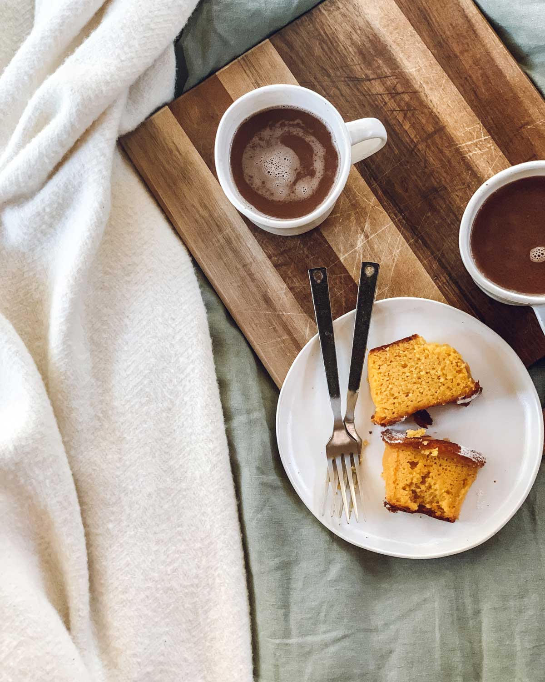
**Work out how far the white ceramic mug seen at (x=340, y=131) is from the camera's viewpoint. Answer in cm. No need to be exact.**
Somewhere near 61 cm.

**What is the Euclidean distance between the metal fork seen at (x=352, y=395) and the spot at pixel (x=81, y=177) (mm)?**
Straight line: 256 mm.

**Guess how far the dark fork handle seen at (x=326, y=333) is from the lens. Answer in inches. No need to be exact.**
Roughly 26 in.

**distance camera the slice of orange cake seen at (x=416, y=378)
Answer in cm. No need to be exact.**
Roughly 65 cm.

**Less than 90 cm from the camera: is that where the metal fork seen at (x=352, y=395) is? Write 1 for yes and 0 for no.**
1

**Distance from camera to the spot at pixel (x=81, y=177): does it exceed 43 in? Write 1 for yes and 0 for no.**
0

